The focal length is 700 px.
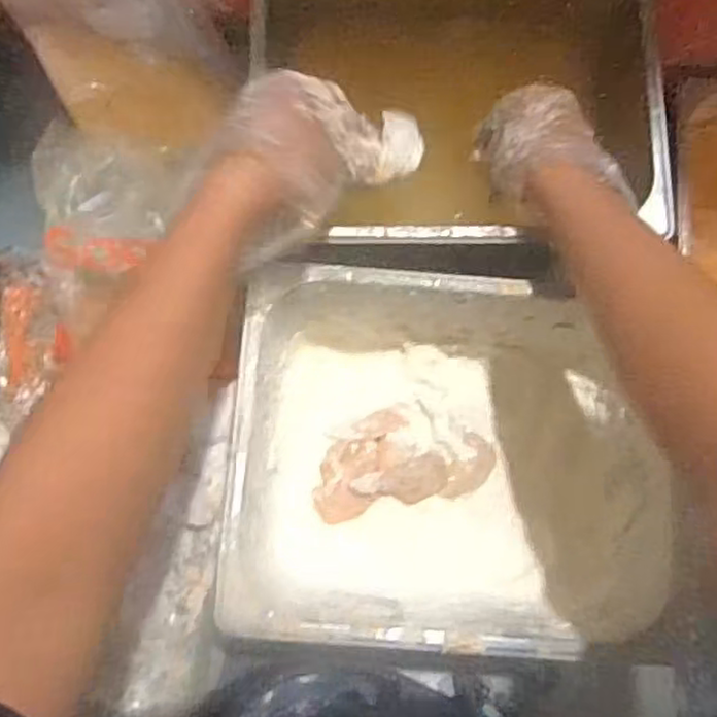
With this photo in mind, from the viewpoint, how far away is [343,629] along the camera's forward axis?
48.3 centimetres

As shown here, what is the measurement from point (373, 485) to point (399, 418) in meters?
0.069

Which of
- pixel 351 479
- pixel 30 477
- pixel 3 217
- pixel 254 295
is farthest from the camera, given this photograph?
pixel 3 217

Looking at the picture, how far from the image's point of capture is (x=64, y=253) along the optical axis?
570 mm

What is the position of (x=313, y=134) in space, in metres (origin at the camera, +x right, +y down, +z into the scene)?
(-0.029, -0.143, 0.449)

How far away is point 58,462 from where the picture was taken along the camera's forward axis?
0.366 meters

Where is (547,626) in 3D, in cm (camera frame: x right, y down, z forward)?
(13.8, 19.7, 51.6)

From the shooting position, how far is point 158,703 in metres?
0.602

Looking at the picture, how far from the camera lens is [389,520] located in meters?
0.630

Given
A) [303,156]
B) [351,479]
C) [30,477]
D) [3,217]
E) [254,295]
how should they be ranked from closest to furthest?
[30,477]
[303,156]
[254,295]
[351,479]
[3,217]

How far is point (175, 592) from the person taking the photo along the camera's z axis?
0.627 metres

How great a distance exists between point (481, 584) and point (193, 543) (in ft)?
0.842

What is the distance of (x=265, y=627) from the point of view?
0.485 m

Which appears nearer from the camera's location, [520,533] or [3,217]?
[520,533]

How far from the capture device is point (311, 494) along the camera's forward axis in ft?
2.096

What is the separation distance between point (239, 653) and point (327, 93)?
0.438m

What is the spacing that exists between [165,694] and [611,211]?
0.529 meters

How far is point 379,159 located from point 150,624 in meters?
0.444

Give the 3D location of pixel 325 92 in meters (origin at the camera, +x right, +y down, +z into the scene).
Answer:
(-0.023, -0.185, 0.490)

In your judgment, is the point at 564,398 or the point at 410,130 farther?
the point at 564,398

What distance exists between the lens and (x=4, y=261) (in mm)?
648

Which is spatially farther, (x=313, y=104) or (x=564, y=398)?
(x=564, y=398)

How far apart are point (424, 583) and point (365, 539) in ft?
0.211
